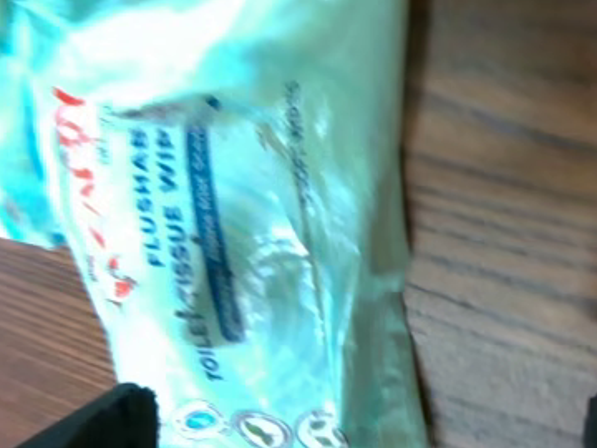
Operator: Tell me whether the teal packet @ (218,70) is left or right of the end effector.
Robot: left
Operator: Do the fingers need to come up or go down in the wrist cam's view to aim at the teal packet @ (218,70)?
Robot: up
